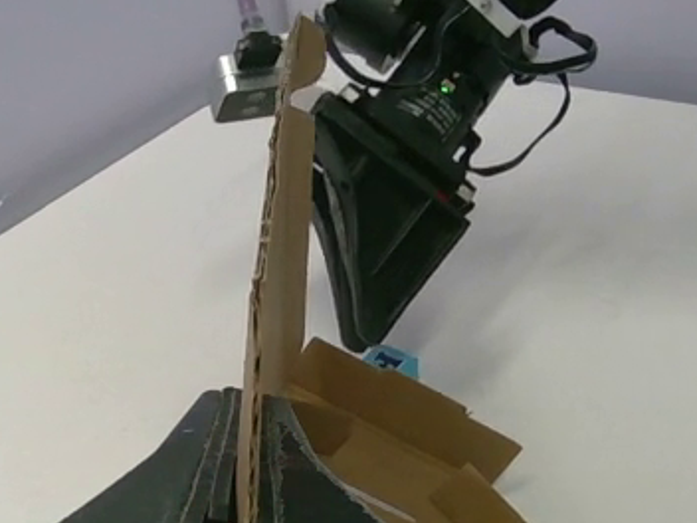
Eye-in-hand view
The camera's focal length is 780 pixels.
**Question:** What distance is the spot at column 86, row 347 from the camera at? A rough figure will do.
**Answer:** 54 centimeters

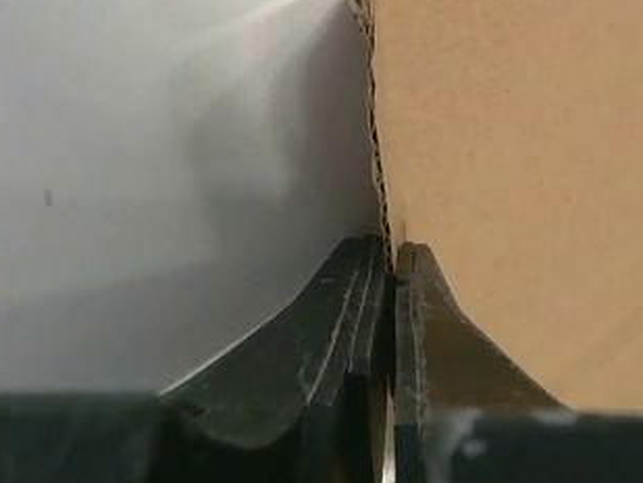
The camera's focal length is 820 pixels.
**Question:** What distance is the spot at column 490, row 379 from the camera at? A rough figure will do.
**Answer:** 9 centimeters

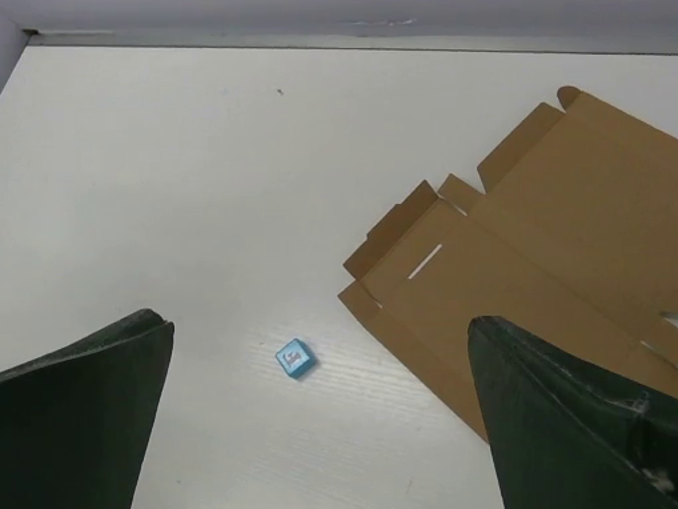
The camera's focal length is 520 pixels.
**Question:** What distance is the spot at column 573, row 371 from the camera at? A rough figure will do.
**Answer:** 10 centimeters

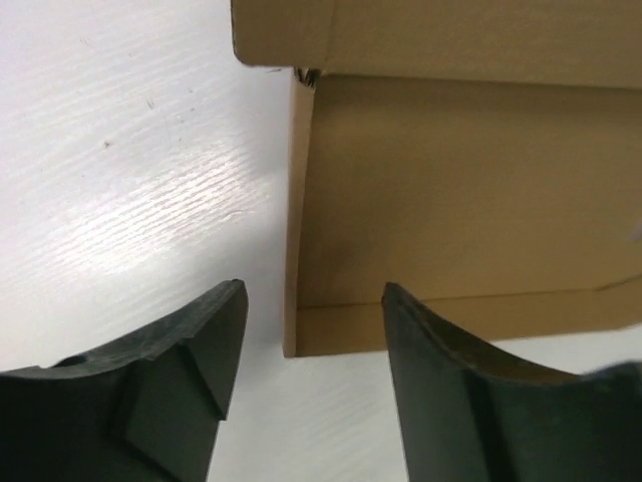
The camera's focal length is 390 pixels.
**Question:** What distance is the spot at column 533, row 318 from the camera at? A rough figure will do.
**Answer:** 23 centimeters

